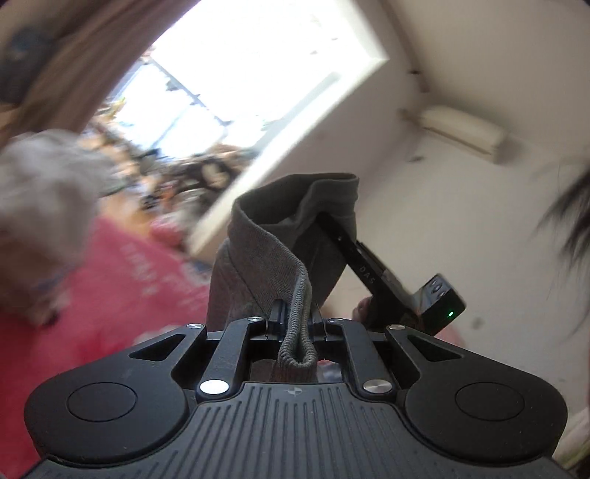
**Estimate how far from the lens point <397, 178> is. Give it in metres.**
2.145

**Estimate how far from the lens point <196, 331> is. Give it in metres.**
0.088

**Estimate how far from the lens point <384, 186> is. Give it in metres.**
2.191

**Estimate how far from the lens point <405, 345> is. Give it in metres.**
0.079

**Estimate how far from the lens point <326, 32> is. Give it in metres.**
2.363

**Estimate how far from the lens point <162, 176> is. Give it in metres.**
2.119

